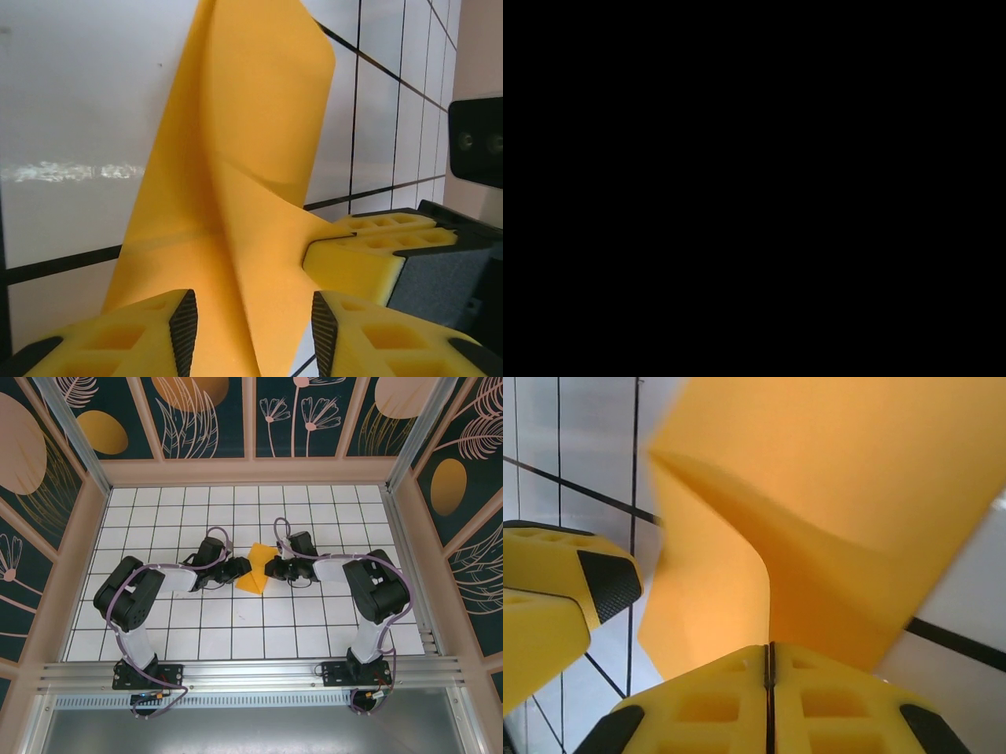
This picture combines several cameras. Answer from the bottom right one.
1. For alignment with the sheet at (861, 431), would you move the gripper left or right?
right
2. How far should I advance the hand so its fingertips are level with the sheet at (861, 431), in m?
0.024
